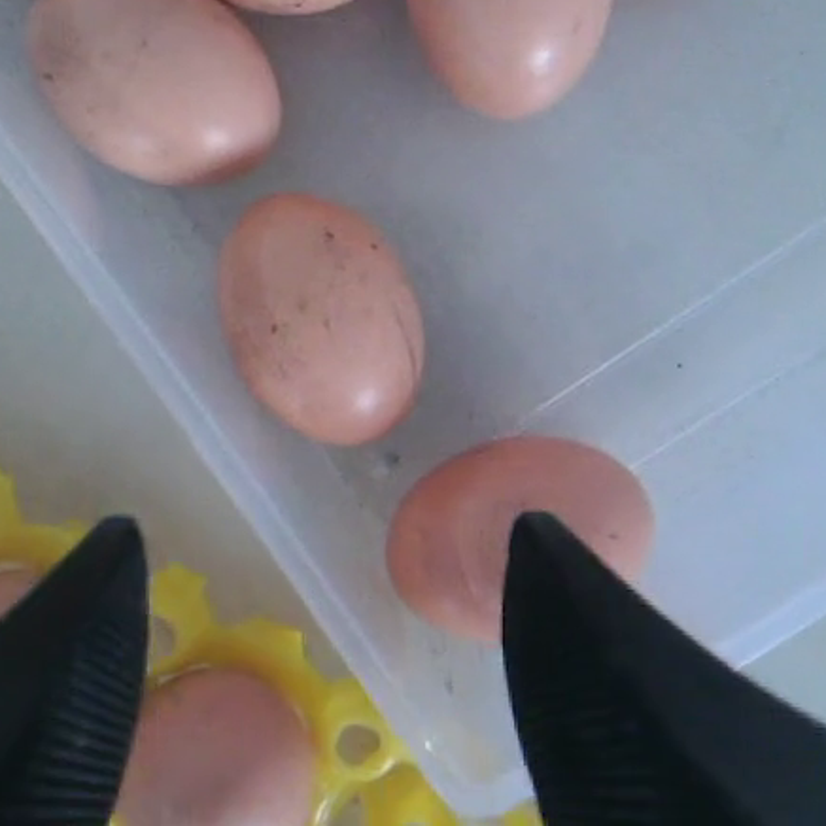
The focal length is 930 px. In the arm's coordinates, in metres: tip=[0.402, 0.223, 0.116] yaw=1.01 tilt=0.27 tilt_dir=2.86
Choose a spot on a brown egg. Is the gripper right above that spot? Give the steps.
Brown egg: pixel (450, 537)
Going straight down, the gripper lands at: (351, 445)
Offset right in the picture ≈ 0.021 m
Offset up in the picture ≈ -0.019 m
Picture right, in the arm's axes = (cos(yaw), sin(yaw)) = (cos(1.01), sin(1.01)) = (0.532, 0.847)
Picture up, in the arm's axes = (-sin(yaw), cos(yaw)) = (-0.847, 0.532)
Move = offset right × picture right + offset up × picture up = 0.021 × (0.532, 0.847) + (-0.019) × (-0.847, 0.532) = (0.027, 0.008) m
Goal = tip + move = (0.402, 0.223) + (0.027, 0.008) = (0.429, 0.231) m
Distance to move = √(0.027² + 0.008²) = 0.028 m
Lined up (within 0.02 m)? 0.028 ≥ 0.02, so no
